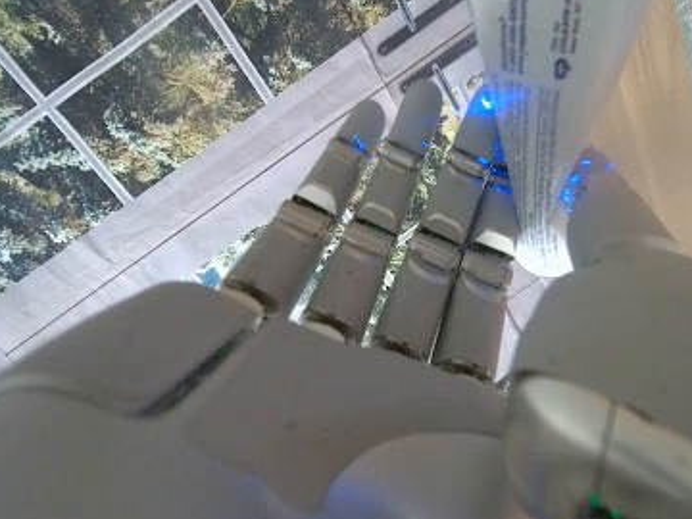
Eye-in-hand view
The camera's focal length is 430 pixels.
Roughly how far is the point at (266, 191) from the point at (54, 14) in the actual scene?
About 253 mm.
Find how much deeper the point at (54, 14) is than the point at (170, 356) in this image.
About 424 mm.
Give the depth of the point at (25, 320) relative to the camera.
About 604 mm.
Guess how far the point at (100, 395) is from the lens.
About 64 mm.
